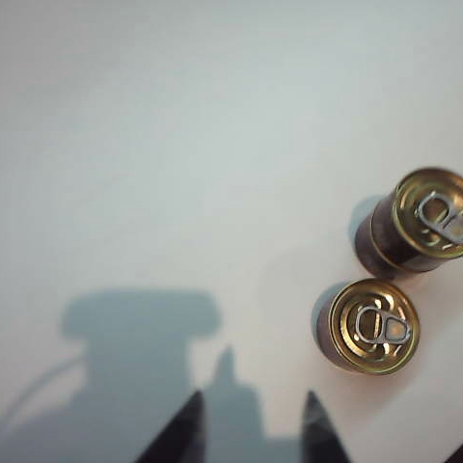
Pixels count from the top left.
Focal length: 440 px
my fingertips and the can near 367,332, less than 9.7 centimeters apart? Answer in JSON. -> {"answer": false}
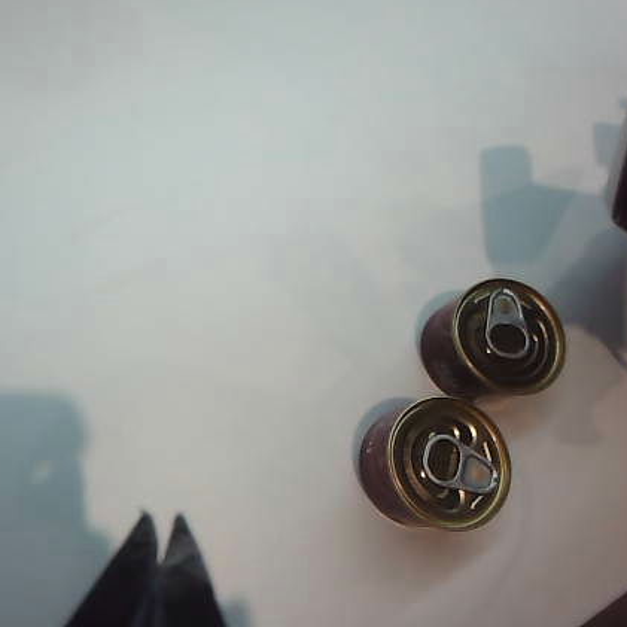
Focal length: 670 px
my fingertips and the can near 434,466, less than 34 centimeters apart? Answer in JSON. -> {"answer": true}
